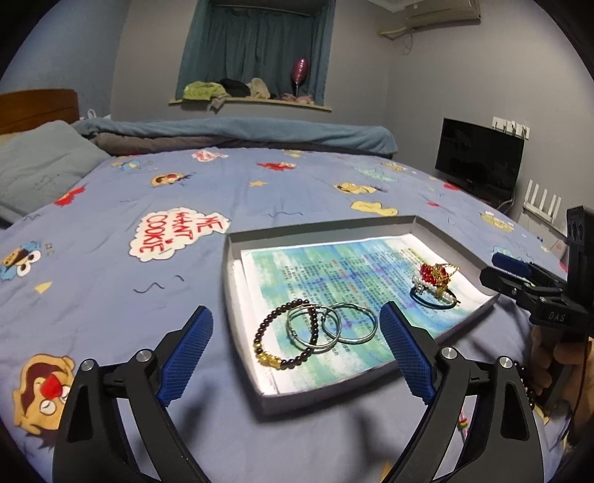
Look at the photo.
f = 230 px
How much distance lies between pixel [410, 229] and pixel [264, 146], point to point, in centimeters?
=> ~89.8 centimeters
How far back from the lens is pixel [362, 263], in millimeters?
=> Pixel [362, 263] sits about 272 millimeters away.
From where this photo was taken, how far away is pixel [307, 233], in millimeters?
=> Its depth is about 286 millimeters.
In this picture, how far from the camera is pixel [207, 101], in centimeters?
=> Roughly 171.7 centimeters from the viewpoint.
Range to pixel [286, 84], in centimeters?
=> 233.3 centimeters.
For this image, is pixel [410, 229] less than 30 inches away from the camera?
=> yes
